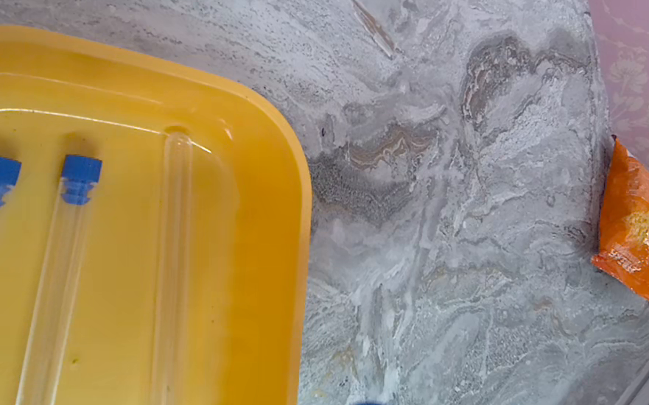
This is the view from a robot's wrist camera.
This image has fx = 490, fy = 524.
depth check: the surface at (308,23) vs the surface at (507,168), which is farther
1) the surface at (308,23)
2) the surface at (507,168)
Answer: 2
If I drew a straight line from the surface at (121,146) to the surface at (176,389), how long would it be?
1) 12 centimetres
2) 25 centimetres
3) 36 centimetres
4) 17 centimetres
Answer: 1
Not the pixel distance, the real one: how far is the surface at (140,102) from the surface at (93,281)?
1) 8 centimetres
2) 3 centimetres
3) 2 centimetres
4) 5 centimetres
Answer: 1
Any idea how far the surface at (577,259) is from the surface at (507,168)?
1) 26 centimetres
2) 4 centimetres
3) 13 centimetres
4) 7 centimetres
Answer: 3
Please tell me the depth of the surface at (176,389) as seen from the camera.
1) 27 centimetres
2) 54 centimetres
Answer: 1
